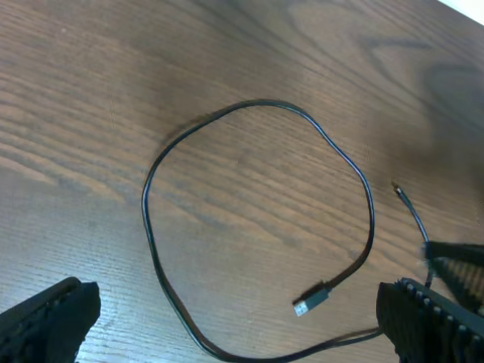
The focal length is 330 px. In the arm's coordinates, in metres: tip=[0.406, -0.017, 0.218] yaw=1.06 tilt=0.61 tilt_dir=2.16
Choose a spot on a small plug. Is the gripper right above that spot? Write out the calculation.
Small plug: pixel (315, 295)
Going straight down, the gripper lands at: (167, 236)
Error right in the picture ≈ 0.155 m
Error up in the picture ≈ -0.066 m
Picture right, in the arm's axes = (cos(yaw), sin(yaw)) = (cos(1.06), sin(1.06)) = (0.489, 0.872)
Picture up, in the arm's axes = (-sin(yaw), cos(yaw)) = (-0.872, 0.489)
Move = error right × picture right + error up × picture up = 0.155 × (0.489, 0.872) + (-0.066) × (-0.872, 0.489) = (0.133, 0.103) m
Goal = tip + move = (0.406, -0.017) + (0.133, 0.103) = (0.539, 0.086) m
Distance to move = √(0.133² + 0.103²) = 0.168 m
Lined up (within 0.02 m)? 0.168 ≥ 0.02, so no
